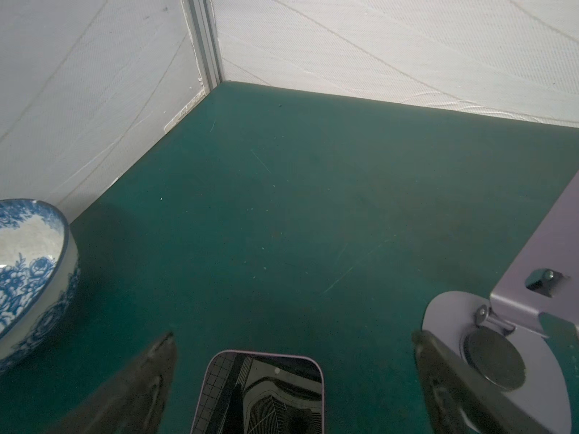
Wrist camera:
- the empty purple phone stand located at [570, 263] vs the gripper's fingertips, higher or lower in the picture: higher
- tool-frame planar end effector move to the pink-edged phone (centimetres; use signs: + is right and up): -1.9, -6.7
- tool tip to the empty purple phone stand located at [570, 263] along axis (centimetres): 2.4
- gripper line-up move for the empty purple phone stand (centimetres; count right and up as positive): 12.3, 1.9
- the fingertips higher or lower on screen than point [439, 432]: higher
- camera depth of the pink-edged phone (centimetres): 14.4
